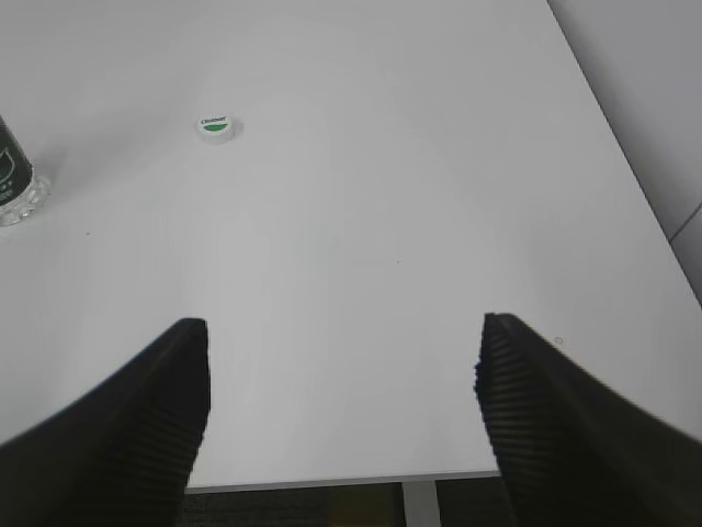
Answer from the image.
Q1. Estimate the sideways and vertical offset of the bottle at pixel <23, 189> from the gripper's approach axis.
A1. The in-plane displacement from the gripper axis to the bottle at pixel <23, 189> amounts to 240 millimeters to the left and 60 millimeters down.

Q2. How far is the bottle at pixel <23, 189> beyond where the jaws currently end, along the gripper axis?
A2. Counting only the direction the gripper points, the bottle at pixel <23, 189> is ahead of the jaw tips by 298 millimeters.

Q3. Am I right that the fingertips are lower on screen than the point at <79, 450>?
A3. No.

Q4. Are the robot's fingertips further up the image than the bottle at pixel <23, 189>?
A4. No.

